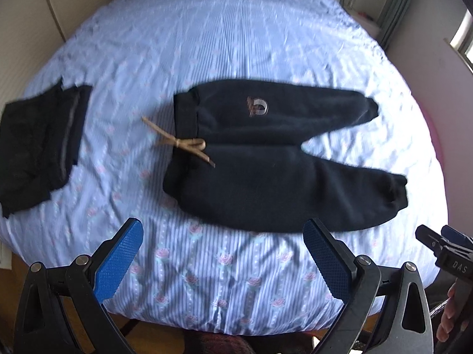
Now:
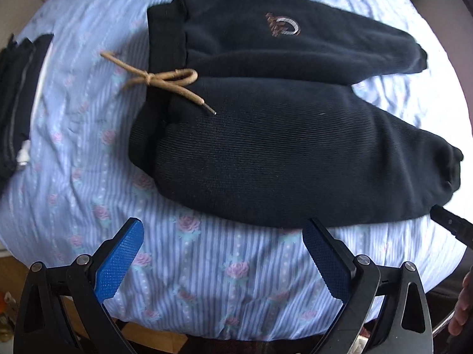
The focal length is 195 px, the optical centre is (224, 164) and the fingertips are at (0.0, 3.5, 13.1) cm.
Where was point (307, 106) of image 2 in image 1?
[265, 161]
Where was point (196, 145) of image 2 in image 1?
[204, 182]
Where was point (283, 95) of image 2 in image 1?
[251, 155]
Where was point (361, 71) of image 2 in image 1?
[306, 135]
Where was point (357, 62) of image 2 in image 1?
[303, 129]
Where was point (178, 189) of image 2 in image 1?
[192, 208]
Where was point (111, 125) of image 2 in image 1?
[147, 167]
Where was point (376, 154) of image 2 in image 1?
[315, 187]
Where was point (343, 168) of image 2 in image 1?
[289, 196]
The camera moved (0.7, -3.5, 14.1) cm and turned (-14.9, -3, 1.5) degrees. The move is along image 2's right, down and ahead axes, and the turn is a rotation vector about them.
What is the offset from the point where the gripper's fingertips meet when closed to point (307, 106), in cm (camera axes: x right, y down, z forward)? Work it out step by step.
Same point in image 1: (265, 161)
Lens distortion: too large to triangulate
Depth ≈ 16.5 cm
Right of the camera ≈ 7.8 cm
Down from the camera ≈ -5.5 cm
Offset = (right, down, depth) - fingertips = (7.8, -5.5, 16.5) - (0.0, 3.5, 13.1) = (7.8, -9.0, 3.4) cm
Between the fingers? no
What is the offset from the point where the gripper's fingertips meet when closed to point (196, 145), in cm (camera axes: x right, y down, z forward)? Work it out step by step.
Same point in image 1: (204, 182)
Lens distortion: small
Corrected for the turn = (204, 182) rotated by (14.9, 3, -1.5) degrees = (214, 131)
Parallax in x = 214 - 196 = 18 px
Pixels from centre = 214 - 224 = -10 px
Depth = (focal length * move right - pixels from centre * move ahead) / parallax = (195 * 0.7 - (-10) * 14.1) / 18 = (136.5 - (-141)) / 18 = 277.5 / 18 = 15.4 cm
Right of the camera = (x - centre x) * depth / focal length = (196 - 224) * 15.4 / 195 = -2.2 cm
Down from the camera = (y - centre y) * depth / focal length = (145 - 164) * 15.4 / 195 = -1.5 cm
Offset = (right, down, depth) - fingertips = (-2.2, -1.5, 15.4) - (0.0, 3.5, 13.1) = (-2.2, -5.0, 2.3) cm
Between the fingers? no
